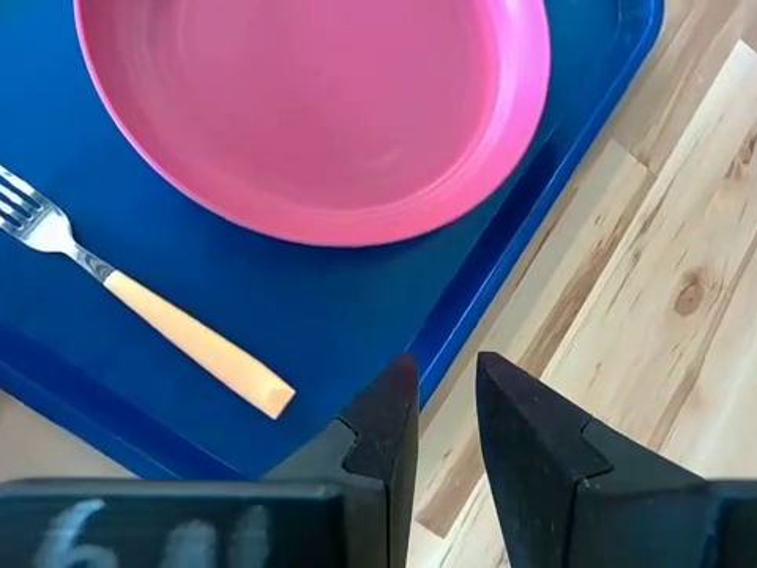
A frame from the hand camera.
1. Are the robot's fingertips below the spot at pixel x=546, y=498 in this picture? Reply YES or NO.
NO.
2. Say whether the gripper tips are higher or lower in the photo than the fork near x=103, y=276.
Lower.
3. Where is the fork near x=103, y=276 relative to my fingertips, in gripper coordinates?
Left: 0.164 m, down: 0.027 m, forward: 0.147 m.
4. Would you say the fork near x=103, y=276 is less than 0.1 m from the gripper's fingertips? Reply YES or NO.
NO.
